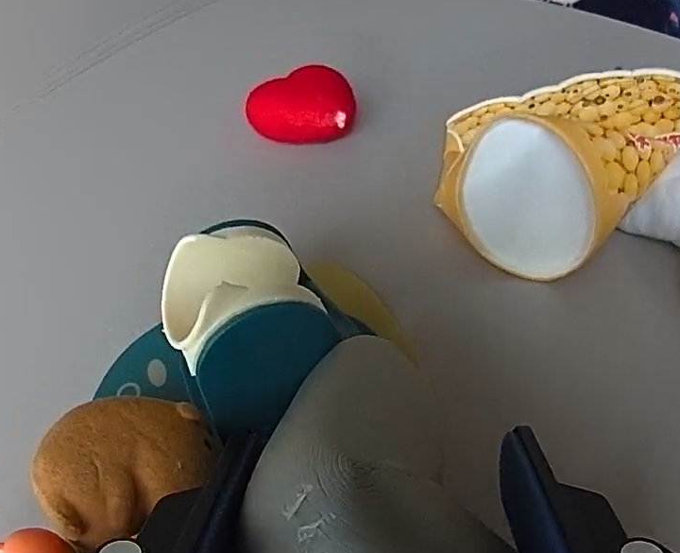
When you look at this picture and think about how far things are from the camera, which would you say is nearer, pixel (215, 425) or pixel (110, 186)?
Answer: pixel (215, 425)
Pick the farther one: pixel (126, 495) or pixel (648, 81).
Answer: pixel (648, 81)
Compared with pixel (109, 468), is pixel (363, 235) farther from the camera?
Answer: yep
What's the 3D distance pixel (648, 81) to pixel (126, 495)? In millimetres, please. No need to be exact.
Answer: 207 mm
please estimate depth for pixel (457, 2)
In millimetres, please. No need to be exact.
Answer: 383 mm
